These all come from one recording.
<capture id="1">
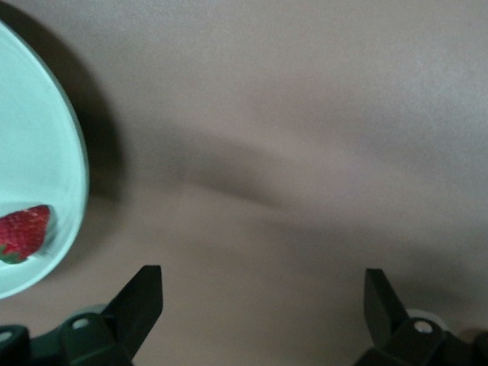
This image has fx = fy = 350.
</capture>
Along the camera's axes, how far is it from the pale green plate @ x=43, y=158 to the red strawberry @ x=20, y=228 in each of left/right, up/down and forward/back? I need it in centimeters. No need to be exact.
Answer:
1 centimetre to the left / 4 centimetres down / 0 centimetres back
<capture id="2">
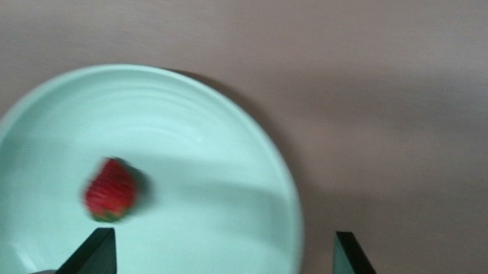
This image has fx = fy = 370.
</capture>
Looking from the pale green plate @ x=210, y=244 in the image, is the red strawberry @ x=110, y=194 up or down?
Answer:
up
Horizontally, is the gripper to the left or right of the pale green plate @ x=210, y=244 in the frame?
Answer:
right
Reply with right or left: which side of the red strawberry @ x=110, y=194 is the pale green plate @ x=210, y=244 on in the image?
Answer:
right
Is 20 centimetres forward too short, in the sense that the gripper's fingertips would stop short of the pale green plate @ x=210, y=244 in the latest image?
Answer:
nope
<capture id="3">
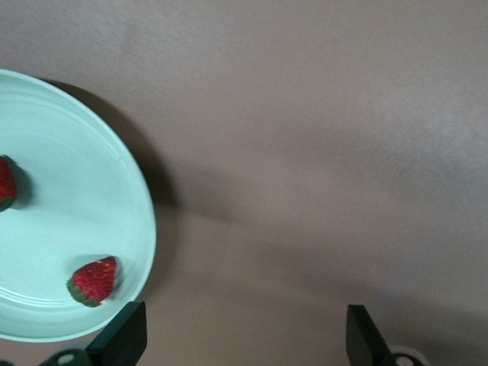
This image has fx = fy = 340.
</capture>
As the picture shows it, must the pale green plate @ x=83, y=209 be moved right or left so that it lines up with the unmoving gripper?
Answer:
right
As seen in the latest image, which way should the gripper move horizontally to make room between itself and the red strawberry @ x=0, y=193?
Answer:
right
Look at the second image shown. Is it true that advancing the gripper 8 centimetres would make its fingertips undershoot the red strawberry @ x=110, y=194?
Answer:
nope
